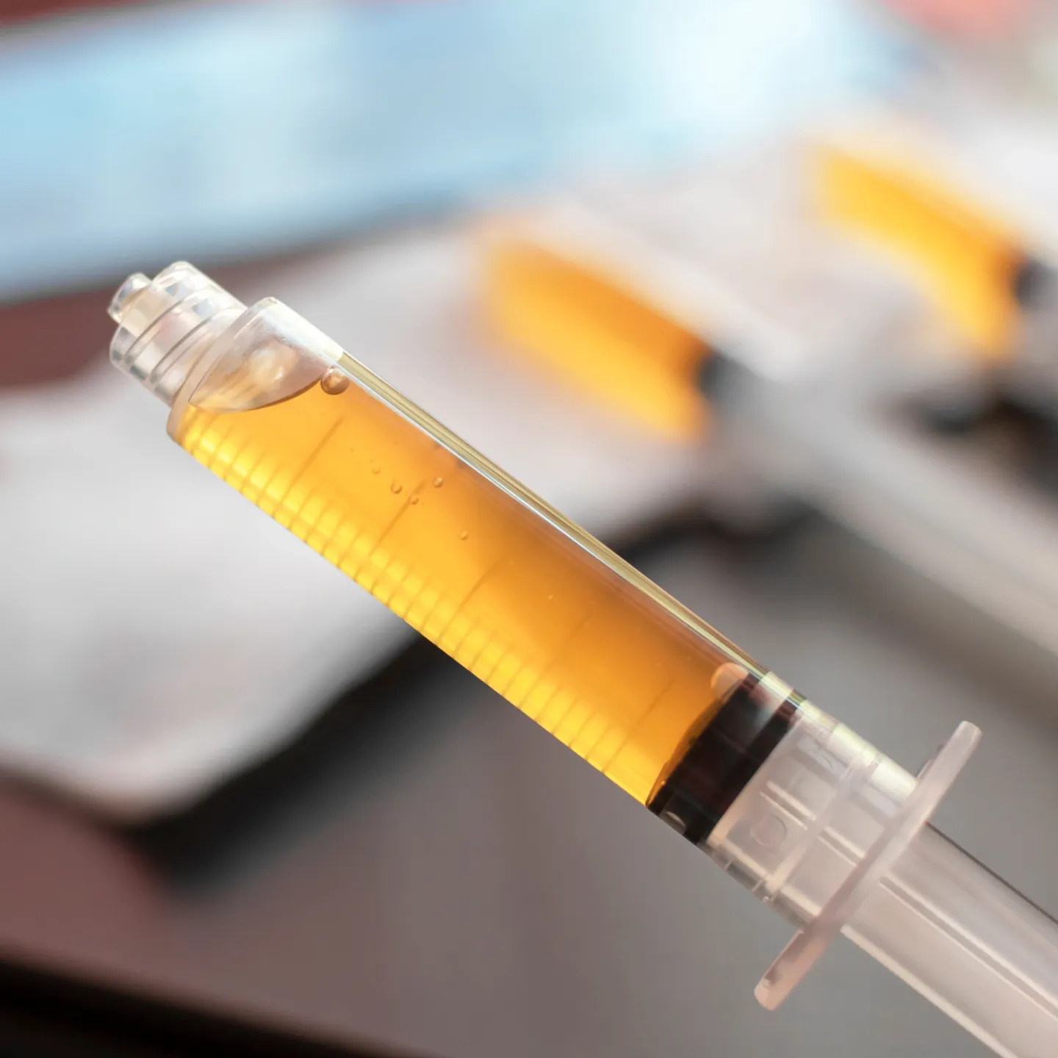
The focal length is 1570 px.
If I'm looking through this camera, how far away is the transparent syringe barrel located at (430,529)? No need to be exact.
About 0.11 m
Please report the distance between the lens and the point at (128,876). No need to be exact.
About 0.13 m
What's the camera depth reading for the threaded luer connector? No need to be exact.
About 0.12 m
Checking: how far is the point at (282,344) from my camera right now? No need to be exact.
About 0.12 m
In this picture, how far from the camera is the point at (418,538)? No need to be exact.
About 0.11 m
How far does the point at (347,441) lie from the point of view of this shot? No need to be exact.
About 0.11 m
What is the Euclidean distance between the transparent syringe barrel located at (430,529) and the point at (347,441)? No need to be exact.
About 0.01 m
